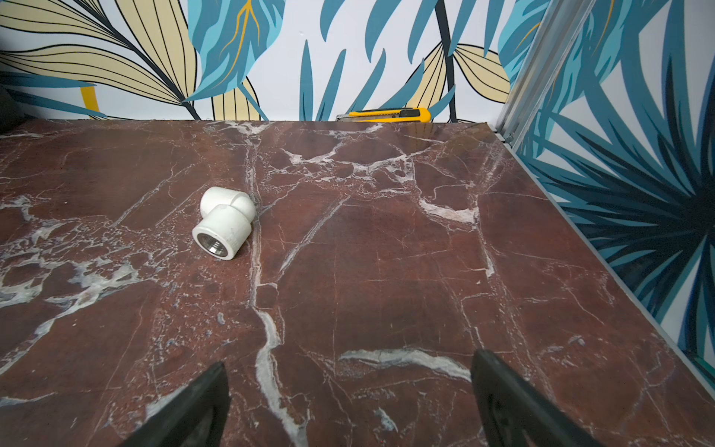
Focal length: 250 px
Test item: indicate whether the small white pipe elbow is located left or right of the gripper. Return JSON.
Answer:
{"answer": "left"}
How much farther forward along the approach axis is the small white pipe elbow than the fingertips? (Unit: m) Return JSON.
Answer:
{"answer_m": 0.139}
